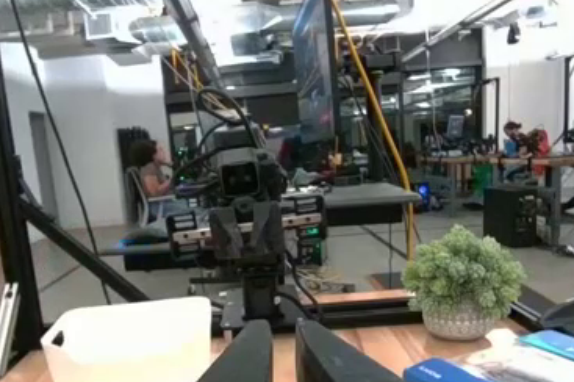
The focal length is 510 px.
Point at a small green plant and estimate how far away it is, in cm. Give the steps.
Pixel: (465, 271)
Edge pixels: (415, 258), (517, 298)
Apparent size = sqrt((517 - 415)**2 + (298 - 258)**2) = 110 px
Real size ~ 13.2 cm
Depth = focal length * real size / apparent size = 510 * 13.2 / 110 = 61.2 cm
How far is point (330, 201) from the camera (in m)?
1.184
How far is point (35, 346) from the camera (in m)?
0.781
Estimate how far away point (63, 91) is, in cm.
513.9
